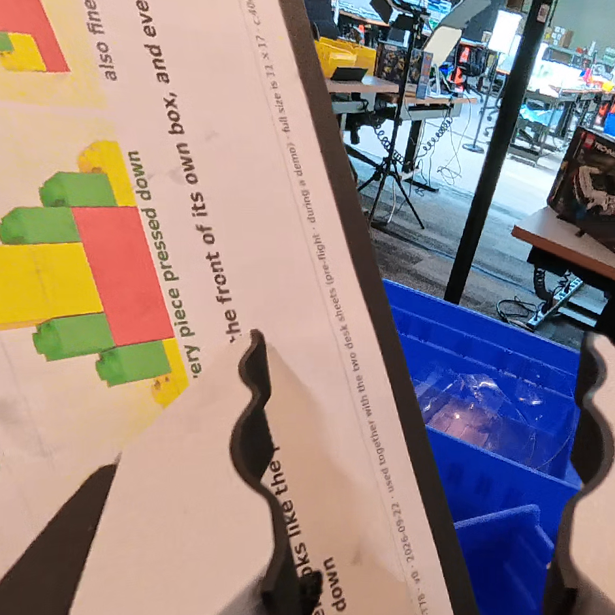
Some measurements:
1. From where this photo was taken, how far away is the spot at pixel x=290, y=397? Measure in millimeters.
Approx. 167 mm
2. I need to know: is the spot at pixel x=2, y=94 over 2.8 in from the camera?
Yes
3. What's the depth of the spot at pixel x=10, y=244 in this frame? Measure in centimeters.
Approx. 15.9 cm
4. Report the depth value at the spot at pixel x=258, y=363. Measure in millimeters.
Approx. 129 mm
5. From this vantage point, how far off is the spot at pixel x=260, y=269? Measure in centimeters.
Approx. 17.8 cm
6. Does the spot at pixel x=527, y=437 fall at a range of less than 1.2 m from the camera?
Yes
